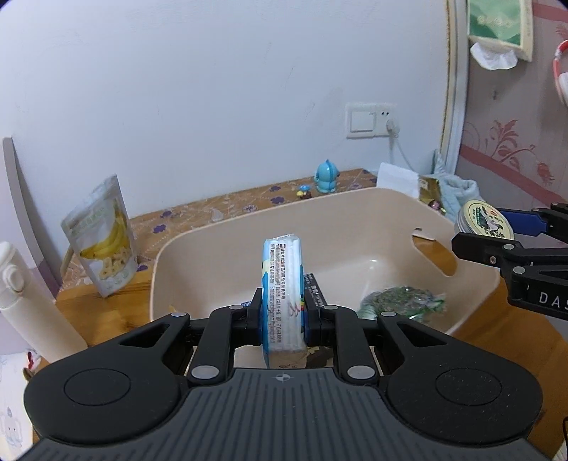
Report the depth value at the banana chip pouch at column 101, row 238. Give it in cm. 31.8 cm
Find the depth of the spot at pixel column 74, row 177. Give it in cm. 43.6 cm
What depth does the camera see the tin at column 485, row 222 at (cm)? 15.3 cm
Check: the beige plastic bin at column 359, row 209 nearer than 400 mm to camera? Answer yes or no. Yes
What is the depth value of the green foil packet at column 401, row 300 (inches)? 9.8 in
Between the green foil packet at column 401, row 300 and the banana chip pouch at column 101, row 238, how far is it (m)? 0.396 m
